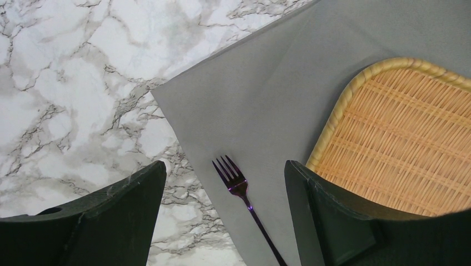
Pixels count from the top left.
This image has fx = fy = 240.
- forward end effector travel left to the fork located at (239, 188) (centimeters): 5.3
